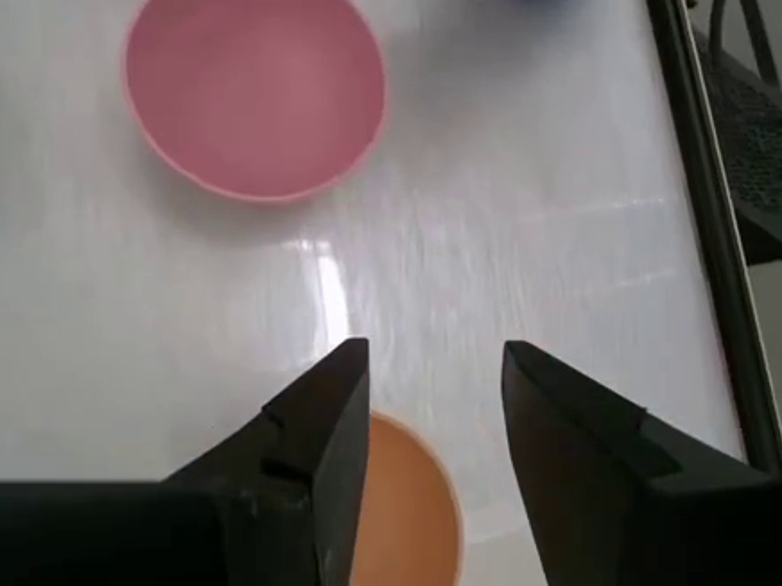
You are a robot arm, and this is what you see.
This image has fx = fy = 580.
Input: Operator check: the pink bowl at x=253, y=58 left or right of TCP?
a) left
b) right
Output: a
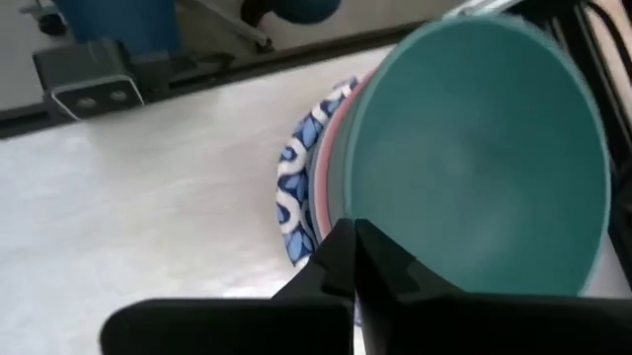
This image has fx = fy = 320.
Input: Operator check: the teal bowl at x=477, y=174 left or right of TCP?
a) right
b) left
Output: a
